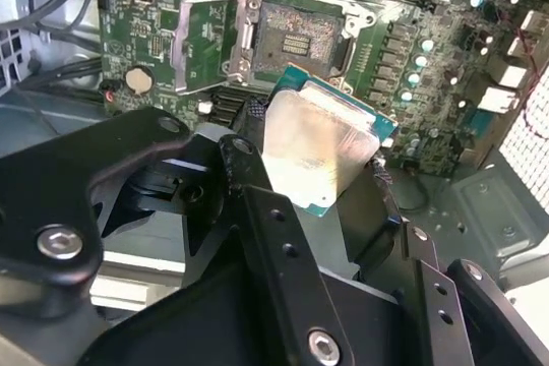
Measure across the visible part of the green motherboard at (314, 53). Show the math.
Physical size: about 30.6 cm
Edges: (103, 53), (525, 53)
Apparent size = 525 - 103 = 422 px
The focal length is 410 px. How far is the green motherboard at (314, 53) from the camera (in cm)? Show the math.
Distance from the camera = focal length * physical size / apparent size = 410 * 30.6 / 422 = 29.7 cm
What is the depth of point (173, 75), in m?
0.312
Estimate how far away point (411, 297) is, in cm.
8.9
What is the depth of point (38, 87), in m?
0.330
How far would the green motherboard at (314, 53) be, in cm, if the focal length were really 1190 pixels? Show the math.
Distance from the camera = focal length * physical size / apparent size = 1190 * 30.6 / 422 = 86.3 cm
